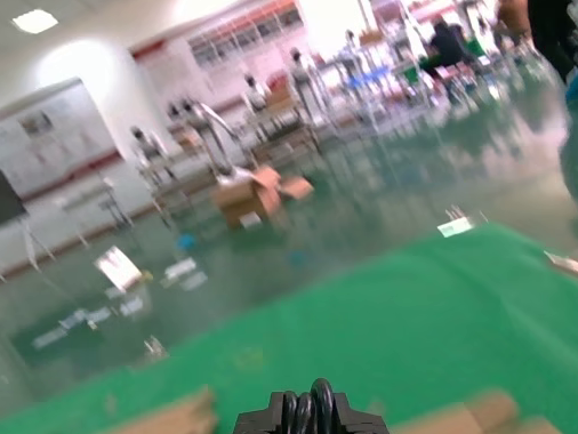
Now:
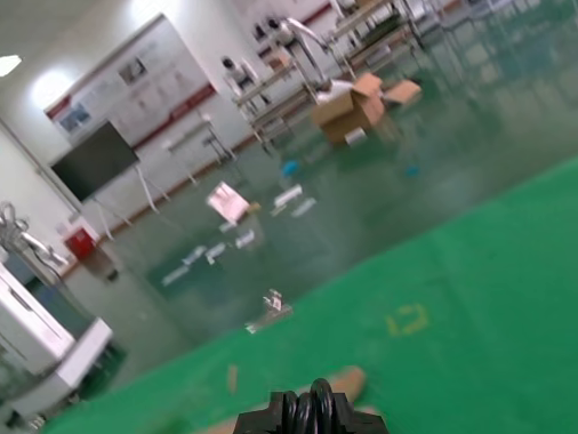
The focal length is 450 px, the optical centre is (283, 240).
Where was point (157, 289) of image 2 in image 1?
[21, 354]
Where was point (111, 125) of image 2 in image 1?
[2, 173]
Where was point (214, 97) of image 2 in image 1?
[119, 163]
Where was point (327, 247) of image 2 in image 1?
[211, 320]
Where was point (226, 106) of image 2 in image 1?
[130, 174]
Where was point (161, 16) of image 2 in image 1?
[77, 79]
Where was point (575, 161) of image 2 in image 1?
[377, 260]
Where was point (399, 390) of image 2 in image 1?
[237, 402]
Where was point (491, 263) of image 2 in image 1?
[312, 322]
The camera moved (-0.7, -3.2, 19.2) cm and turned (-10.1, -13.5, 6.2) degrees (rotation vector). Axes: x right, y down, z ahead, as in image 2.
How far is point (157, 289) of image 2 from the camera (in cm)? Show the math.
In image 1: (21, 354)
Lens distortion: small
Corrected for the turn = (21, 354) rotated by (10.1, 13.5, -6.2) degrees = (161, 284)
Shift in y = 284 − 289 = -5 px, too small to triangulate
Depth by eye ≈ 405.5 cm
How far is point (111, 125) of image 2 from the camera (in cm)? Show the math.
In image 1: (2, 173)
Lens distortion: small
Corrected for the turn = (2, 173) rotated by (10.1, 13.5, -6.2) degrees = (117, 124)
Shift in x = 117 − 111 = 6 px, too small to triangulate
Depth by eye ≈ 771.0 cm
